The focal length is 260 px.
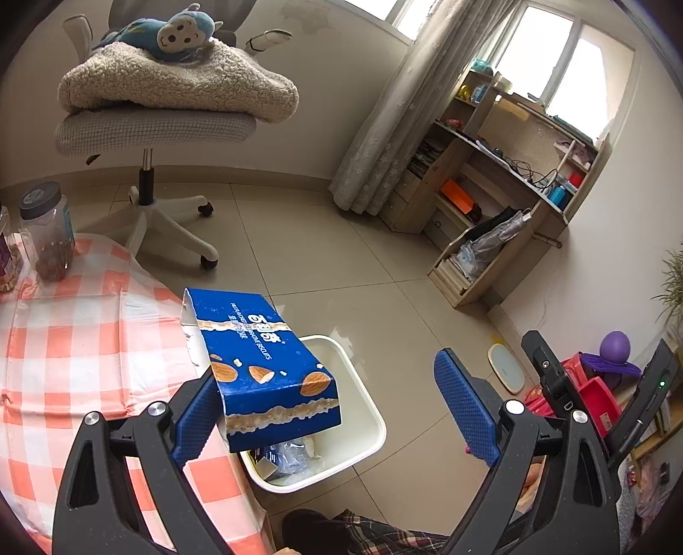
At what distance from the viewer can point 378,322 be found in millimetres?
963

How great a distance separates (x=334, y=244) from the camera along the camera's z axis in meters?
1.206

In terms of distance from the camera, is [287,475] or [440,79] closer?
[287,475]

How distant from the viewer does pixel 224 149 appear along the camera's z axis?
3.584 feet

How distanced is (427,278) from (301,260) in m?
0.702

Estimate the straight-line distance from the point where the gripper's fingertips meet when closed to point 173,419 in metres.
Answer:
0.084

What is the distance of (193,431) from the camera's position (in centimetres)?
7.0

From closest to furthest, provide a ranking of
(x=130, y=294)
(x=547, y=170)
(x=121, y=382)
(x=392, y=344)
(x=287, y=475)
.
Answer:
1. (x=121, y=382)
2. (x=130, y=294)
3. (x=287, y=475)
4. (x=392, y=344)
5. (x=547, y=170)

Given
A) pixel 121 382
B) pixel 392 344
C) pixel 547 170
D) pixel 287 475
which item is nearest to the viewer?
pixel 121 382

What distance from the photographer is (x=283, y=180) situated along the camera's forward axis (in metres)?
1.378

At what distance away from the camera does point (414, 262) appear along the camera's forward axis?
4.621 feet

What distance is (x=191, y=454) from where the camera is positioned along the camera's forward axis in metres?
0.064

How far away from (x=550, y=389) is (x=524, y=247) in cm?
140.9

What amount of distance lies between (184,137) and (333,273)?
763mm

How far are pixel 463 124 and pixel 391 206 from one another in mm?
775

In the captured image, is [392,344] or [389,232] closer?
[392,344]

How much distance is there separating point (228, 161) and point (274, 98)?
0.831 meters

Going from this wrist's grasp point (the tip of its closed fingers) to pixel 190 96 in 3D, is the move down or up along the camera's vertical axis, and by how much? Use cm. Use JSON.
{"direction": "up", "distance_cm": 38.0}

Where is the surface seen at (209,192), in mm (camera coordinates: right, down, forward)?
(-605, -431, 1106)

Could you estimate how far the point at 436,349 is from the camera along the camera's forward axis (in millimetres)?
980

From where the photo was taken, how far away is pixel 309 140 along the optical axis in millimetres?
1276

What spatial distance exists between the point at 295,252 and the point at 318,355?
64.2 centimetres

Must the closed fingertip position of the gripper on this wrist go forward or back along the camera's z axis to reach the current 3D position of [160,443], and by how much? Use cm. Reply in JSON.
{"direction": "back", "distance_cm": 7.8}

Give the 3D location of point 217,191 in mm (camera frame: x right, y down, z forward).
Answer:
(-581, -449, 1141)

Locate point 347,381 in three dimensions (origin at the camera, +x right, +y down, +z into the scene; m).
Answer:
(0.020, 0.173, 0.440)

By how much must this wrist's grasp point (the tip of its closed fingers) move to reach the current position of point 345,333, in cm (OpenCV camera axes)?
(3.0, 13.4, 73.2)

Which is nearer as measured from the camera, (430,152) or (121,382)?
(121,382)
